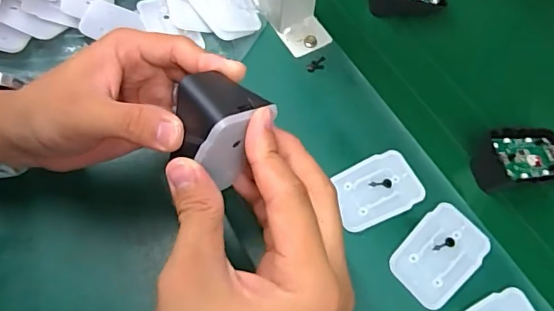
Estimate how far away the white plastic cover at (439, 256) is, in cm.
32.6
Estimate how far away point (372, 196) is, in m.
0.343
